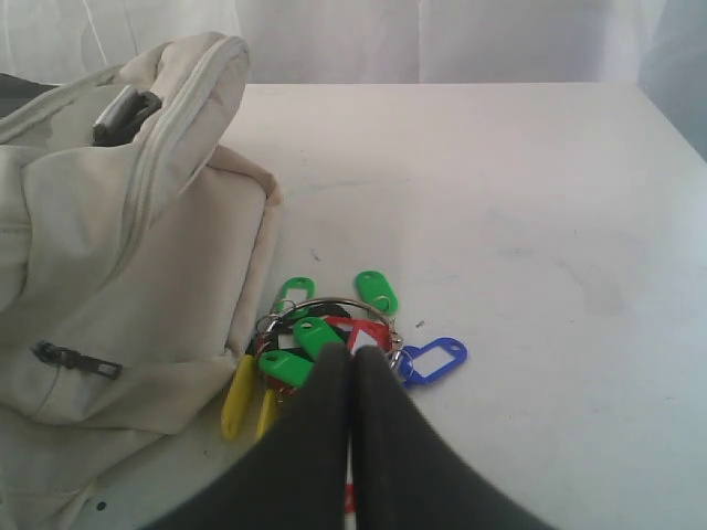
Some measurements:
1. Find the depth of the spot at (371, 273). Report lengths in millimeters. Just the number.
394
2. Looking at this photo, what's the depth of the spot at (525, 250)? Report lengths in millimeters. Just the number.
413
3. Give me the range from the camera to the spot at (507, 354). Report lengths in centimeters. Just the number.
33.1
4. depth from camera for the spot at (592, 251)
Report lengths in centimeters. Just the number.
40.8
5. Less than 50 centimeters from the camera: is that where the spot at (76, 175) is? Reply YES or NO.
YES
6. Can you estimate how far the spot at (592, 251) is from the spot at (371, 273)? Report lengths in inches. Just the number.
6.5
